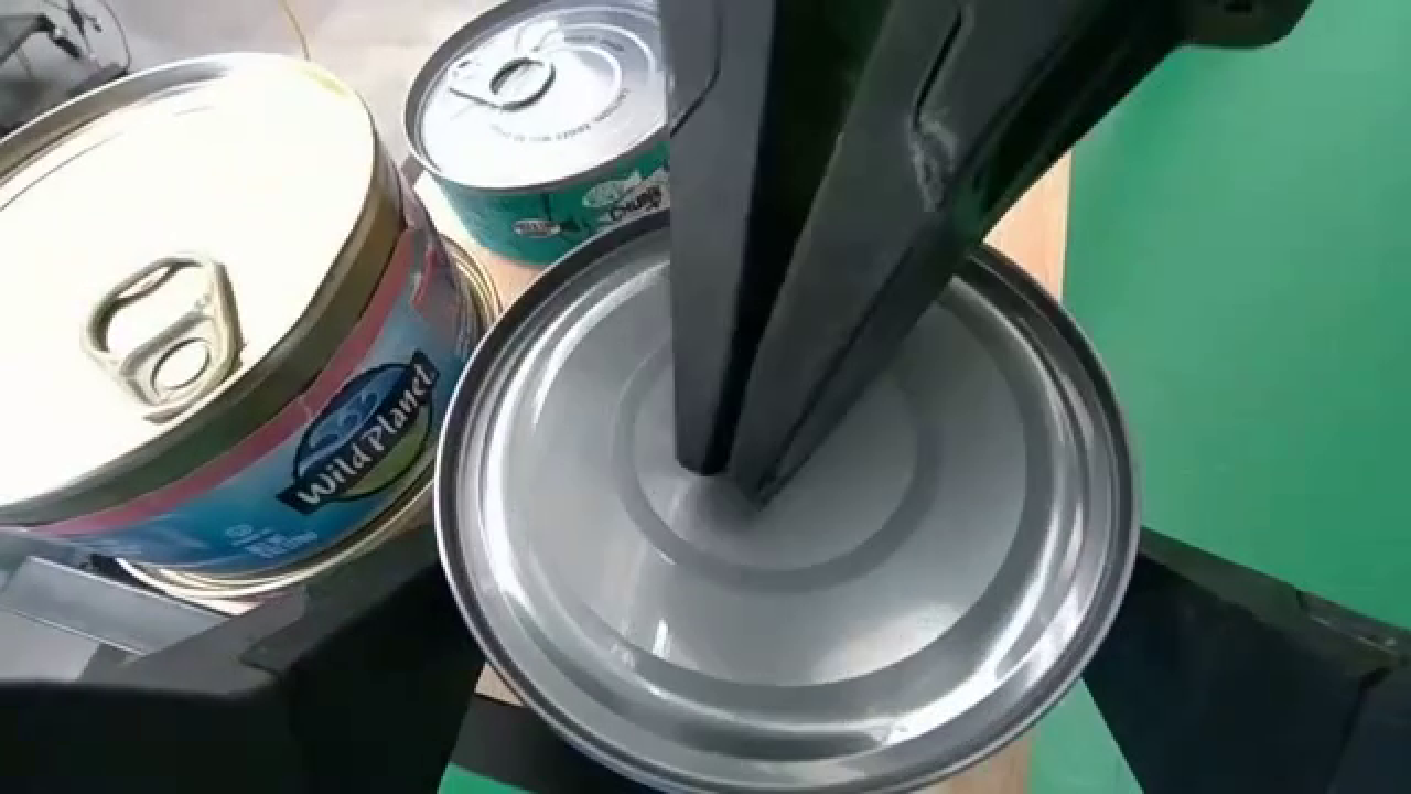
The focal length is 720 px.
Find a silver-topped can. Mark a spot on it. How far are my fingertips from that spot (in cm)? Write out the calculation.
Where the fingertips would meet: at (777, 529), depth ≈ 11.0 cm
Silver-topped can: at (770, 550), depth ≈ 7.8 cm
Forward = object depth - fingertip depth = 7.8 - 11.0 = -3.2 cm
Right of the fingertips ≈ -0.4 cm
Down from the fingertips ≈ -0.3 cm
Total distance = √(forward² + right² + down²) = √((-3.2)² + (-0.4)² + (-0.3)²) = 3.2 cm
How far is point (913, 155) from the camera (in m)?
0.061
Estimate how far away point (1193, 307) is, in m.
0.282
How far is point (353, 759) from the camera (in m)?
0.068
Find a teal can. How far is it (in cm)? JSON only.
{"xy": [541, 133], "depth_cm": 18.6}
